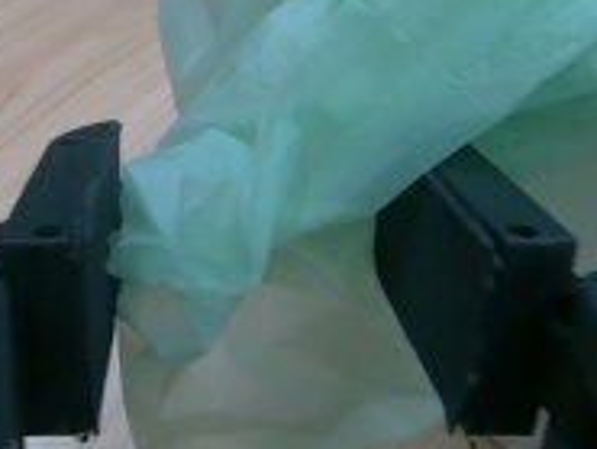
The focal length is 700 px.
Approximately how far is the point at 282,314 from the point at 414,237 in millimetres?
28

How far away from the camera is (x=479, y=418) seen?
0.282 ft

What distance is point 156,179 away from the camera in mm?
92

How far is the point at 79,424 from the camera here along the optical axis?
82 millimetres

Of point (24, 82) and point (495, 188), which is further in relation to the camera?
point (24, 82)

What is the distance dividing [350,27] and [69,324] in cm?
4.9

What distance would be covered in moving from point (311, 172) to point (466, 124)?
0.02 meters

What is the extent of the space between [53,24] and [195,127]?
10.12 inches

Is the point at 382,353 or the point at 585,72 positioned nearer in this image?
the point at 585,72

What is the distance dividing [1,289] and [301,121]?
41 mm

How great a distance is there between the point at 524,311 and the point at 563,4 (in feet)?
0.12

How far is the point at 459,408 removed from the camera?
86 millimetres

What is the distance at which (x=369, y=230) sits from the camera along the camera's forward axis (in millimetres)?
106

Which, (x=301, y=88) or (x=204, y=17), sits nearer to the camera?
(x=301, y=88)

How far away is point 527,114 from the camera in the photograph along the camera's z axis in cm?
9.6

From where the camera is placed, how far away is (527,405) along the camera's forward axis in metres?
0.09

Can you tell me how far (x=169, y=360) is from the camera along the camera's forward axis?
0.10 metres

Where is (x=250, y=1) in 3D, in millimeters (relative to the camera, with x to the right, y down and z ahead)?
(-8, -36, 110)

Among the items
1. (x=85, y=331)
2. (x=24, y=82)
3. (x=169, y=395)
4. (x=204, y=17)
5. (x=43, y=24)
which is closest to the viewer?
(x=85, y=331)

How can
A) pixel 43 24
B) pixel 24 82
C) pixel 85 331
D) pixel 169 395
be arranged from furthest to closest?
pixel 43 24 → pixel 24 82 → pixel 169 395 → pixel 85 331

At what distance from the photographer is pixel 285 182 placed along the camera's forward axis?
0.09 m

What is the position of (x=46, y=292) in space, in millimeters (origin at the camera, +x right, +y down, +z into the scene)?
(-28, 8, 75)

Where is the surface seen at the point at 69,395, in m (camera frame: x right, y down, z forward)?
(-0.027, 0.020, 0.080)
